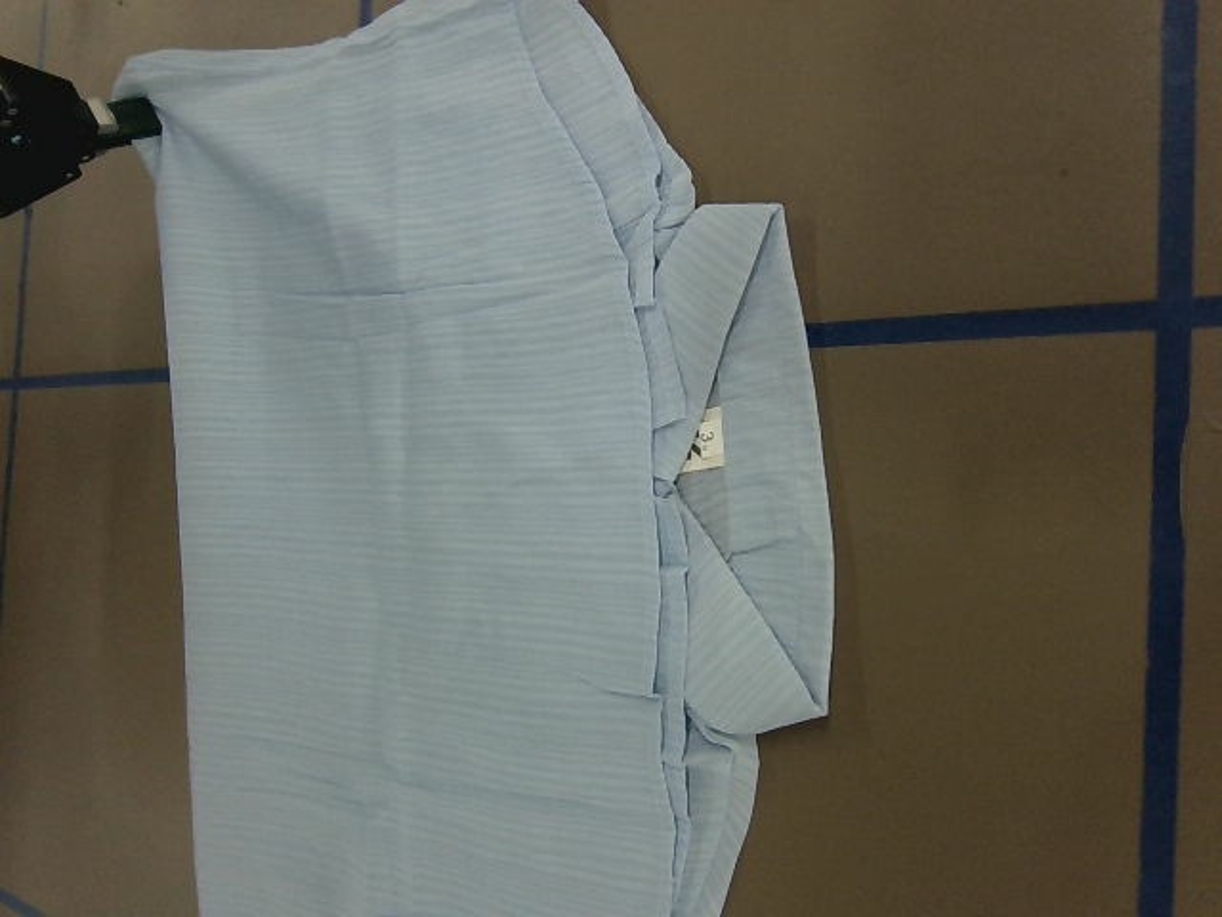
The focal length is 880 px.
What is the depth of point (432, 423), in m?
0.450
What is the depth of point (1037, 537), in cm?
30.1
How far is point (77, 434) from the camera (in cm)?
64.1
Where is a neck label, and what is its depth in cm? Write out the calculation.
Pixel: (703, 446)
Opposite edges: (703, 417), (703, 470)
Apparent span = 470 − 417 = 53 px
Real span ≈ 2.2 cm
Depth = focal length × real span ÷ apparent span = 880 × 2.2 ÷ 53 = 36.5 cm
